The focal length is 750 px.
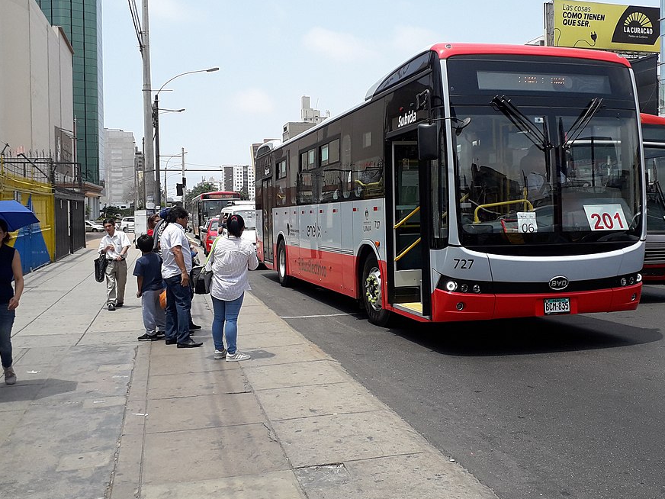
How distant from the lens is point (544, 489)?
480 centimetres

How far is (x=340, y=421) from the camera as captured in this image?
6279 millimetres

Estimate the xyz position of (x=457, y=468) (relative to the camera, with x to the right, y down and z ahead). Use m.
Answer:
(0.85, 1.49, 5.16)

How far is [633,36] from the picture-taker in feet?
204

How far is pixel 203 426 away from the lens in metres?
6.29

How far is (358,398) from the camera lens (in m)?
7.02

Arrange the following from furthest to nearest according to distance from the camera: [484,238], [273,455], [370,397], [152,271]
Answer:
1. [152,271]
2. [484,238]
3. [370,397]
4. [273,455]

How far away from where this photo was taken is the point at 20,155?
32.4m

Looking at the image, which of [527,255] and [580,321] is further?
[580,321]

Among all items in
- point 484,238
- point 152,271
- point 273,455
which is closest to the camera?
point 273,455

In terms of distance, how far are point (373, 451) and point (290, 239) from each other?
1186cm

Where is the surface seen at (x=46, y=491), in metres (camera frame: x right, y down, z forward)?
(-1.81, 1.53, 4.94)

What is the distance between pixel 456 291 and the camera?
8.68 m

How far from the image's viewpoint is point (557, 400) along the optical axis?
272 inches

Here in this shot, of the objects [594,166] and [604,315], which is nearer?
[594,166]

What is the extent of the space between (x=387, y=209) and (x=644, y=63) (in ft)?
117

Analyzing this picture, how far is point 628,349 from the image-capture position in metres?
9.19

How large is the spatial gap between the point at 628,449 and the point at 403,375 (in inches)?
120

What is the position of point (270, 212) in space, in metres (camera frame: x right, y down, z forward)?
(-1.62, -0.97, 19.77)

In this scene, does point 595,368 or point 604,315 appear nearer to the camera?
point 595,368

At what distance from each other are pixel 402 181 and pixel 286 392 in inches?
157

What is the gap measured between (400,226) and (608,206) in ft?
9.00

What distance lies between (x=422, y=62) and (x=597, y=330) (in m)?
4.59
